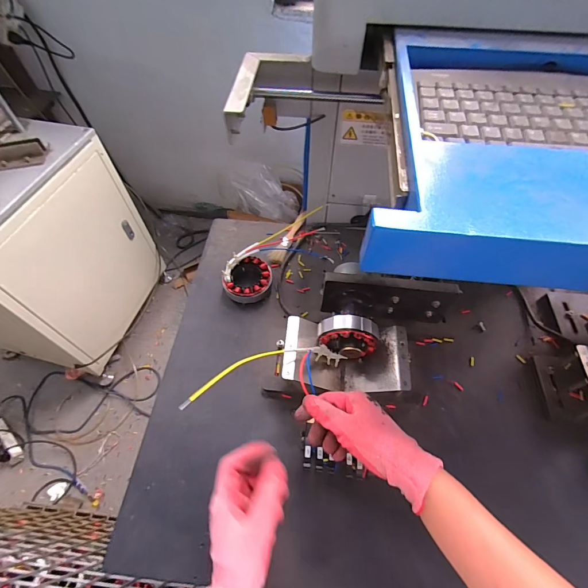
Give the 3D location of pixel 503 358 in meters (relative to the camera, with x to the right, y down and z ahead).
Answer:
(0.346, 0.106, 0.551)

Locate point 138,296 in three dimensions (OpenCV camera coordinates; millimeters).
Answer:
(-632, 11, 1355)

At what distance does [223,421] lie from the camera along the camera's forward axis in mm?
509

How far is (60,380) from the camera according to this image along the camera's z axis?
1.338 m

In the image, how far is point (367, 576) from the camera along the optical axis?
0.395m

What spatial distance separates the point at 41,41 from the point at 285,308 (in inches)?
54.33

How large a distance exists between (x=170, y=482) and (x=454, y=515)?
14.48 inches

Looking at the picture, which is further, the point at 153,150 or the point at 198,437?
the point at 153,150

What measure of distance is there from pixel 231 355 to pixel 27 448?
114.3 cm

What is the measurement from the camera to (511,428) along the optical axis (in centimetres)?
49.0

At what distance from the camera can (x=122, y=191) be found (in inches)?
45.51

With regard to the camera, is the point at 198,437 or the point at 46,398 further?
the point at 46,398

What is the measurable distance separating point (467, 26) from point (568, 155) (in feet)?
0.664

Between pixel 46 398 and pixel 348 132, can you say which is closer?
pixel 348 132

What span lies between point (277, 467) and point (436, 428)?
0.934 ft

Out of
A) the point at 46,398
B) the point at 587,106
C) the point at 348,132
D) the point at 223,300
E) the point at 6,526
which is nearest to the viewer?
the point at 587,106

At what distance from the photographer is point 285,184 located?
1347mm

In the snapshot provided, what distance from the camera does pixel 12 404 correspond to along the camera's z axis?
4.243 ft

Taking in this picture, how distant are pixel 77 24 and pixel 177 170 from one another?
2.105ft

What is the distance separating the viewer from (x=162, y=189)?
5.779ft

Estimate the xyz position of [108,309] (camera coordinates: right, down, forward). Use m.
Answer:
(-0.674, 0.055, 1.213)

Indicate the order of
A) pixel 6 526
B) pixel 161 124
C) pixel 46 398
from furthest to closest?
pixel 161 124 > pixel 46 398 > pixel 6 526

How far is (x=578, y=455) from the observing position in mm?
472
